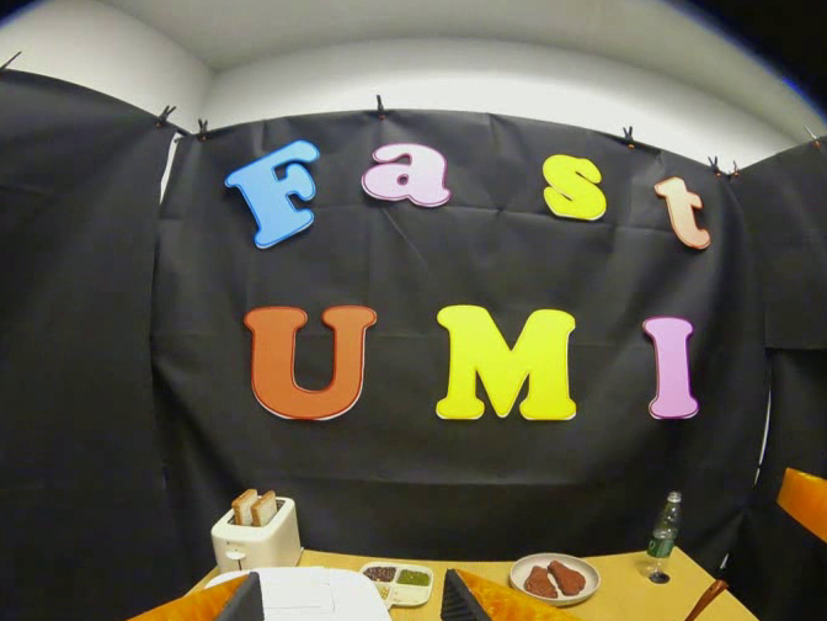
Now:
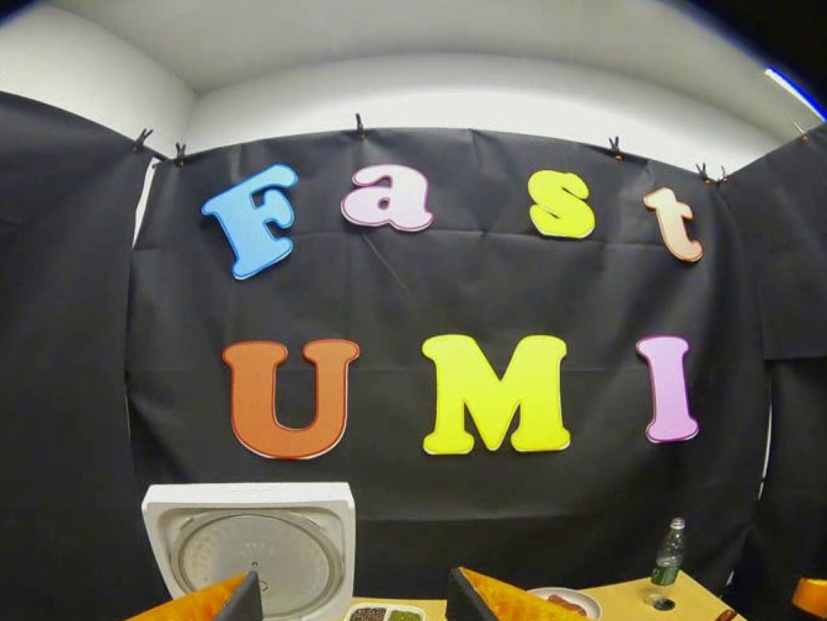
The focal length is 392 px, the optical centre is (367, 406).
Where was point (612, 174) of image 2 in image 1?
[625, 161]
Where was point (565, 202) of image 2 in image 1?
[578, 186]
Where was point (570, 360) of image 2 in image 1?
[578, 334]
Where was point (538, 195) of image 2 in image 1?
[552, 178]
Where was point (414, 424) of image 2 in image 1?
[427, 389]
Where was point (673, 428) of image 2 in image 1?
[675, 406]
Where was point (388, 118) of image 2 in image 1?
[407, 100]
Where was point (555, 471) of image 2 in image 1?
[561, 440]
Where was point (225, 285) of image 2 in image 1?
[247, 253]
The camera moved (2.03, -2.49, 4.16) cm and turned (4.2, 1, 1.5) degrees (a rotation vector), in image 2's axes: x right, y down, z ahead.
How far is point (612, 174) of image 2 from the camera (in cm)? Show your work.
In image 1: (625, 161)
Lens distortion: too large to triangulate
Depth by eye ≈ 75.1 cm
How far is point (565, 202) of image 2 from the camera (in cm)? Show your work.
In image 1: (578, 186)
Lens distortion: too large to triangulate
Depth by eye ≈ 78.5 cm
